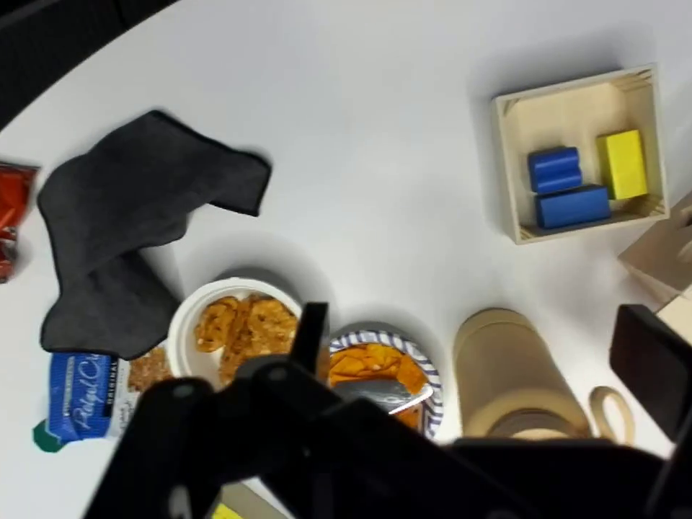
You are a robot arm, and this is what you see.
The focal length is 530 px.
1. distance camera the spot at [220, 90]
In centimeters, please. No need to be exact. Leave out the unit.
55
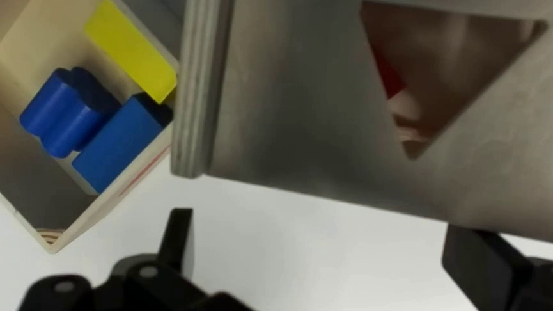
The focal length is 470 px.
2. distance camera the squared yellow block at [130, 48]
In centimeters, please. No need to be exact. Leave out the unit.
25
